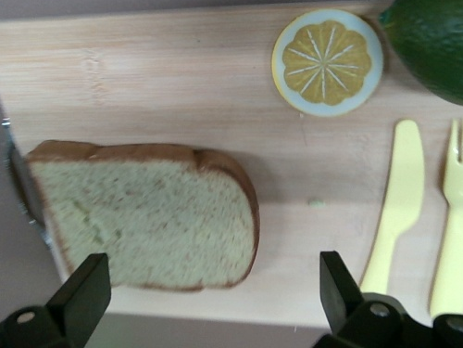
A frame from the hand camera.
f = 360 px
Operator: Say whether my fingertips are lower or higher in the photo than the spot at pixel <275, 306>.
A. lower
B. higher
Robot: B
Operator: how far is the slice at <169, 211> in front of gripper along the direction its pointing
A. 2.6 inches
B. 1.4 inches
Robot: A
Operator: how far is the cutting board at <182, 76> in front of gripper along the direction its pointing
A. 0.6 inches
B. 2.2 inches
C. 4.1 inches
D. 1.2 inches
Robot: B
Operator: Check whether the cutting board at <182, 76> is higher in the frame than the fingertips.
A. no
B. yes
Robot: B
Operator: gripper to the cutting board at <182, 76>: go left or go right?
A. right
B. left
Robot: B
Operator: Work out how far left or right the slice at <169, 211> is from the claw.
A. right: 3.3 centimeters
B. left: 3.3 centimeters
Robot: B
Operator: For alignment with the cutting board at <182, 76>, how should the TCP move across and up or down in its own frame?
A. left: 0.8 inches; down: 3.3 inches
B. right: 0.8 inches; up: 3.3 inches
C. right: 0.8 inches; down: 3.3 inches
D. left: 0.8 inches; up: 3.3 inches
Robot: D
